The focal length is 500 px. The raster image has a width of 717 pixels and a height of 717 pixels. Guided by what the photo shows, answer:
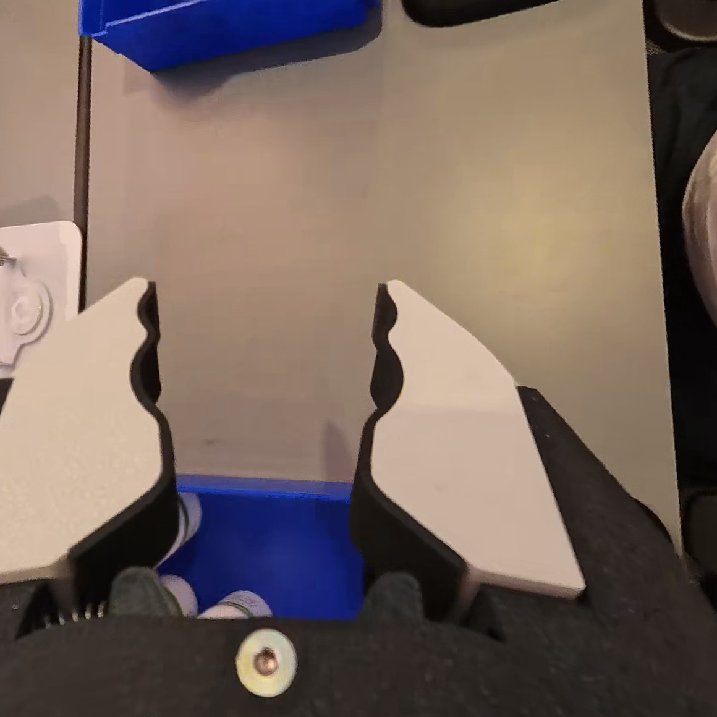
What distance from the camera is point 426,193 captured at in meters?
0.47

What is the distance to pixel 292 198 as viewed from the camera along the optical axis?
19.62 inches

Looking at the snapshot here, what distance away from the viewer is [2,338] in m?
0.57

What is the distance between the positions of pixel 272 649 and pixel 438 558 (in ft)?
0.08

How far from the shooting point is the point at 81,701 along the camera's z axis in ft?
0.15

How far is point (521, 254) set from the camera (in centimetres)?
45.5

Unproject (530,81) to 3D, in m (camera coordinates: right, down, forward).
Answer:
(0.147, -0.247, 0.450)

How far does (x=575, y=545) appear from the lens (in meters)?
0.07

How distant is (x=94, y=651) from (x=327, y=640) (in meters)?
0.02

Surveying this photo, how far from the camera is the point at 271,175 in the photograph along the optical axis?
0.50 m

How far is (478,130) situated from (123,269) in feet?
1.34

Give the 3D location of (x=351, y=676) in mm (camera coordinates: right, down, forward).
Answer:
(-1, 31, 52)

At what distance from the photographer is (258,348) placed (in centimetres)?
50.8

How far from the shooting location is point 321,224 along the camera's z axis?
493mm

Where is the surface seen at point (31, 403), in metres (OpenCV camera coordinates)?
(-0.056, 0.008, 0.077)
